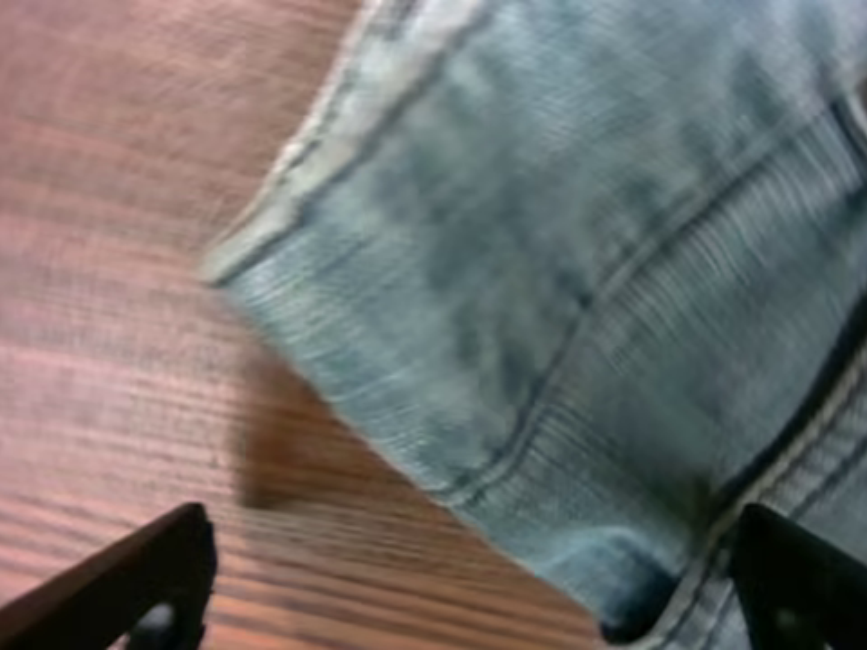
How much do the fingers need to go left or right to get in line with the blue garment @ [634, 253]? 2.5 cm right
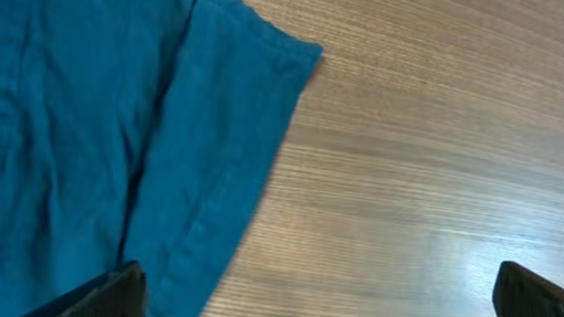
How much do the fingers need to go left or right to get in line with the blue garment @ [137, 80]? 10.1 cm left
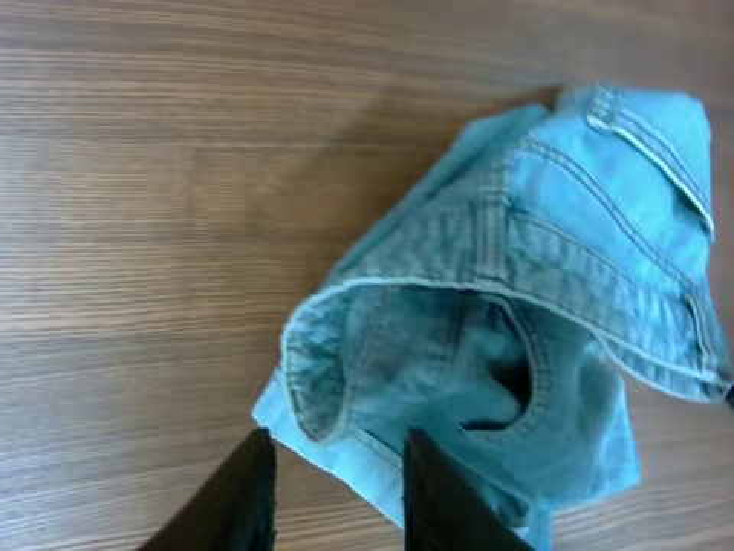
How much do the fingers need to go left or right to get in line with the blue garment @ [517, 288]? 7.9 cm right
